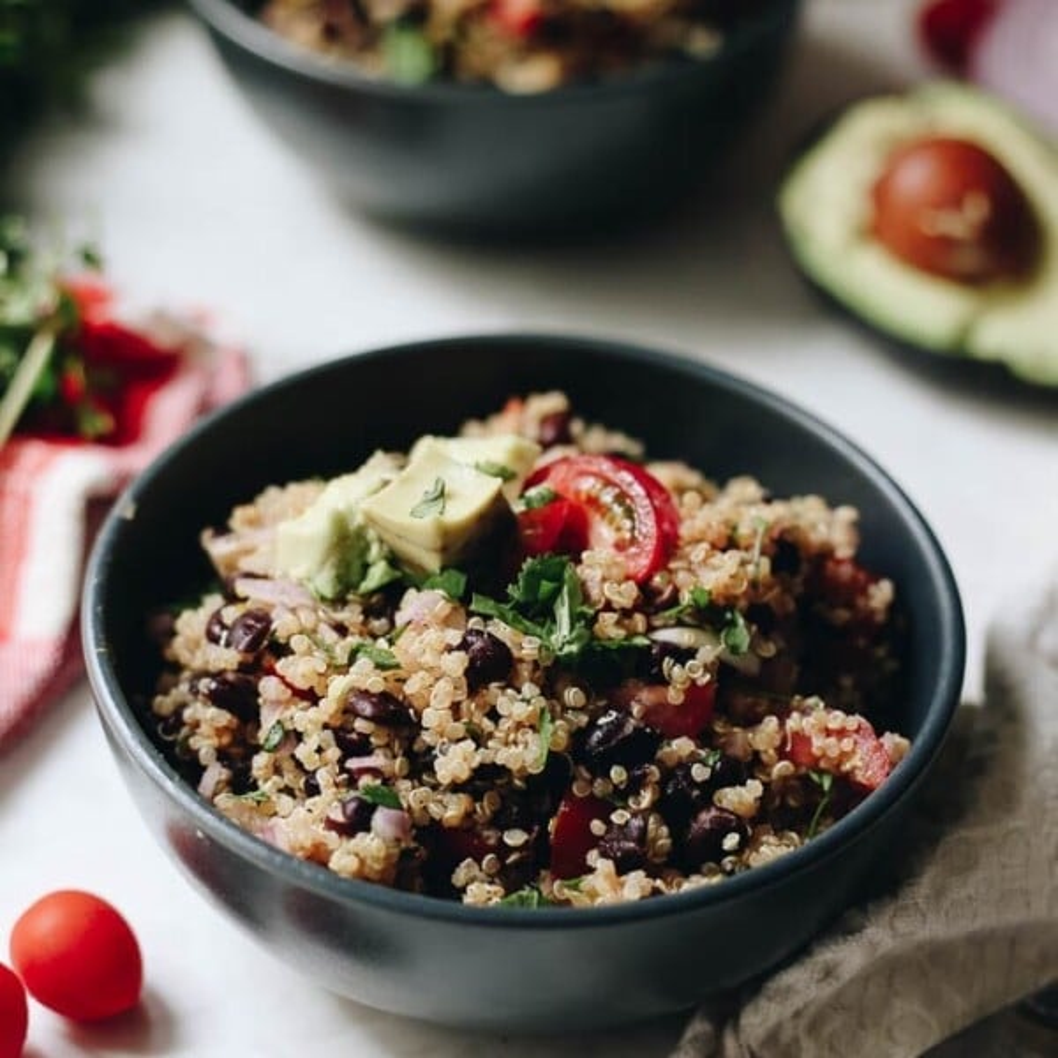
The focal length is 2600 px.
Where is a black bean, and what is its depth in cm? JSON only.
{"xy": [619, 741], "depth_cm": 45.1}
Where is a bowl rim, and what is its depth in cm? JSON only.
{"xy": [533, 917], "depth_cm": 42.6}
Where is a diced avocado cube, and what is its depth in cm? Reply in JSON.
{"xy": [436, 508], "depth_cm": 47.2}
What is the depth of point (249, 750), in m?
0.474
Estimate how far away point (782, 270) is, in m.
0.695
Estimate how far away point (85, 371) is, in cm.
62.3
